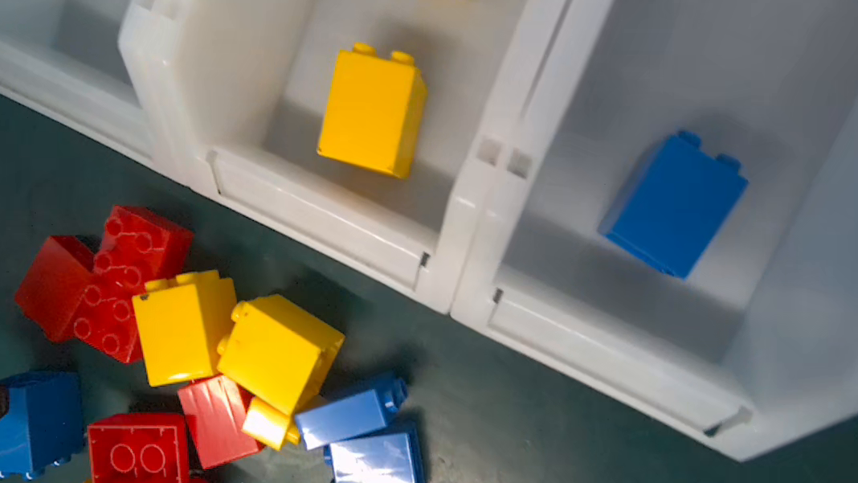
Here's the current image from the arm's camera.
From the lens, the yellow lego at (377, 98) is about 20.9 centimeters away.
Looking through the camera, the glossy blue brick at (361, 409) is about 22.5 centimeters away.
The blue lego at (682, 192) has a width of 3.5 centimeters.
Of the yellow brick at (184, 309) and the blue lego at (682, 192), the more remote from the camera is the yellow brick.
